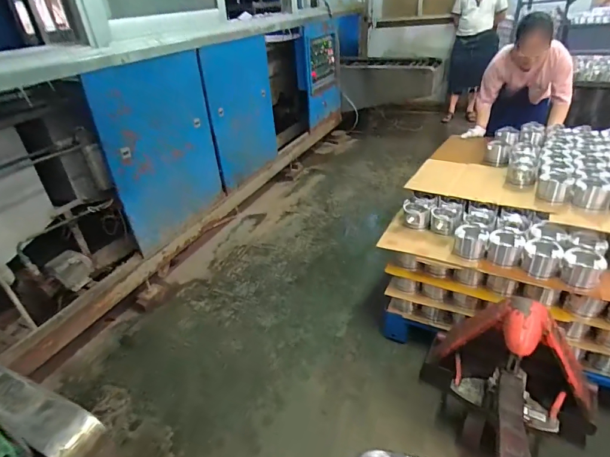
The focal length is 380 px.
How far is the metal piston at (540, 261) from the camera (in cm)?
126.9
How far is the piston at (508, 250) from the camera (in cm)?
133.0
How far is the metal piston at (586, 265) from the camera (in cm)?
121.0
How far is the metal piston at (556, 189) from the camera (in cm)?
144.6
